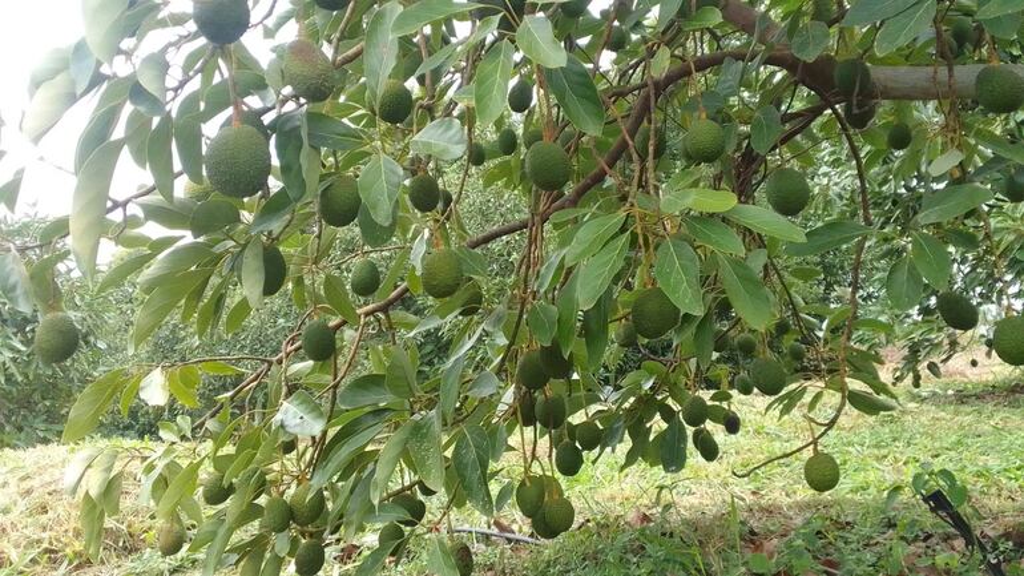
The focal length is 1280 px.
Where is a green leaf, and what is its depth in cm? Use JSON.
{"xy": [92, 205], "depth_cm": 149.0}
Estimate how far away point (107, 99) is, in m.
1.47
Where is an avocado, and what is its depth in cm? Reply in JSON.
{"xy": [238, 161], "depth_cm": 148.8}
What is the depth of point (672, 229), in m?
1.68
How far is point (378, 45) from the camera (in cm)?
157.7
